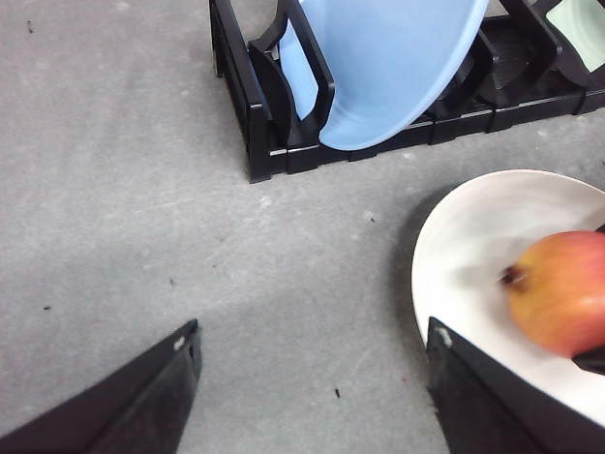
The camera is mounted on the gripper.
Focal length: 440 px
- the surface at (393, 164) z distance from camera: 14.0 in
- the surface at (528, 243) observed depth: 13.0 in
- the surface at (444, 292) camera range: 11.8 in
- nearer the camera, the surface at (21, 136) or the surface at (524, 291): the surface at (524, 291)
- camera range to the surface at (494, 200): 13.0 in
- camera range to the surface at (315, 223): 12.7 in
